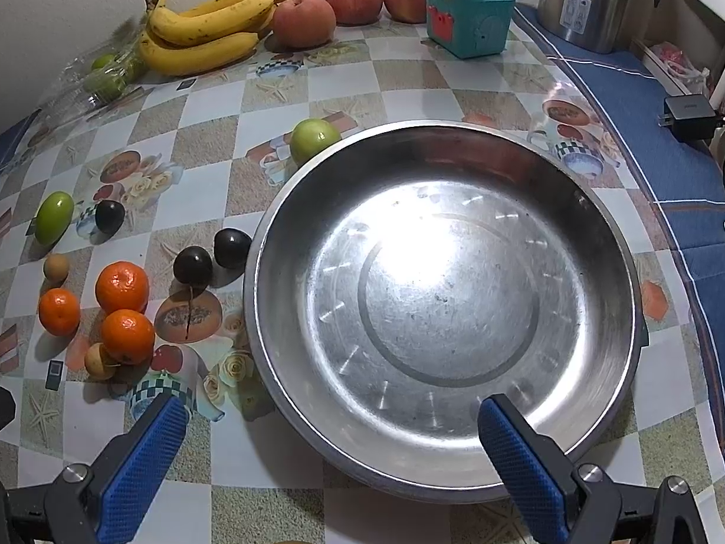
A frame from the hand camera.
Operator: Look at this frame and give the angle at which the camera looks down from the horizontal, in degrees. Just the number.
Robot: 63
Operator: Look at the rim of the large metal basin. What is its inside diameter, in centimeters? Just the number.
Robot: 23
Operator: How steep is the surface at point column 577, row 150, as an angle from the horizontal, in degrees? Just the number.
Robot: 0
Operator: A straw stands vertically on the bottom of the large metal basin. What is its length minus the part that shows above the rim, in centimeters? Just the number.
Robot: 3
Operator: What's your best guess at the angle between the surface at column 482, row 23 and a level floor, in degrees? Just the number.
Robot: 88
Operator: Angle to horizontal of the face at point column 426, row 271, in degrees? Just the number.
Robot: 1
